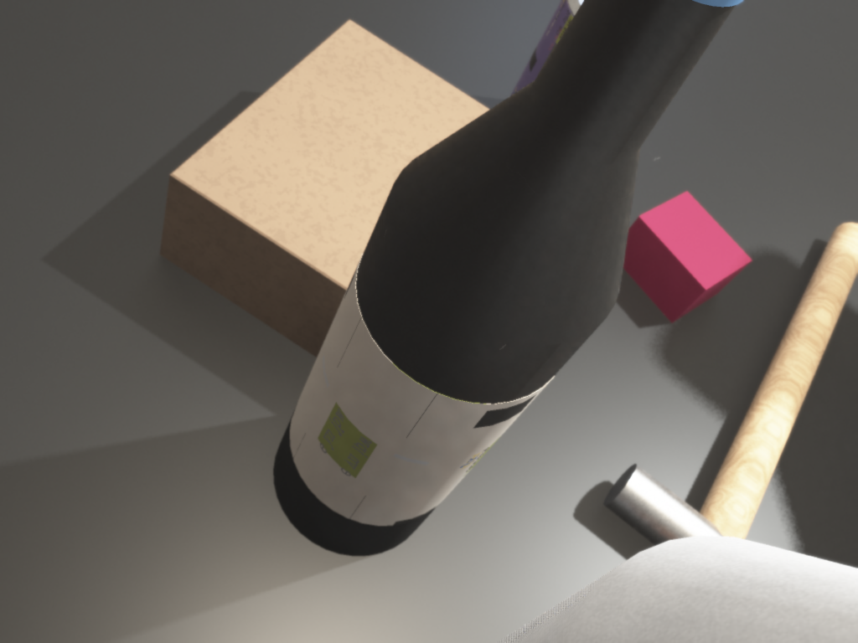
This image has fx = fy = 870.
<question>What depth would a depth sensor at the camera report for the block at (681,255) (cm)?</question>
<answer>Approx. 51.2 centimeters.</answer>
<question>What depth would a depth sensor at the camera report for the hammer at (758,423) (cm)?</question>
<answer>Approx. 48.0 centimeters.</answer>
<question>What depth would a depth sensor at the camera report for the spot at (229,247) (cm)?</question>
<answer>Approx. 40.8 centimeters.</answer>
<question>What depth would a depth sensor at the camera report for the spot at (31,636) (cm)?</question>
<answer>Approx. 33.1 centimeters.</answer>
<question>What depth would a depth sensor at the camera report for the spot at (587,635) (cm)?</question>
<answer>Approx. 14.7 centimeters.</answer>
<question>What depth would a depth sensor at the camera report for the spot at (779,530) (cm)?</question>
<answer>Approx. 47.3 centimeters.</answer>
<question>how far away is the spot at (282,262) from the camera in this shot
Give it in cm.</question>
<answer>Approx. 39.7 centimeters.</answer>
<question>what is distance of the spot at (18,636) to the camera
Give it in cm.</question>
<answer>Approx. 33.0 centimeters.</answer>
